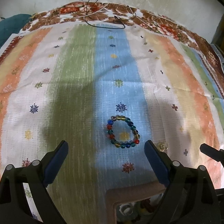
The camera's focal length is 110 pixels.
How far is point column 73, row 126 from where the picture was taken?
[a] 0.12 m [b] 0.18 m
[b] 0.18 m
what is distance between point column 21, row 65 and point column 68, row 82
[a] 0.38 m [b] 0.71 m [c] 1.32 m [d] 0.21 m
[d] 0.21 m
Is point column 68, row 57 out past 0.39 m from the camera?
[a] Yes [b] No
[b] No
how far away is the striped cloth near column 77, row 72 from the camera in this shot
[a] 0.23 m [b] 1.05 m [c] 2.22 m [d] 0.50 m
[a] 0.23 m
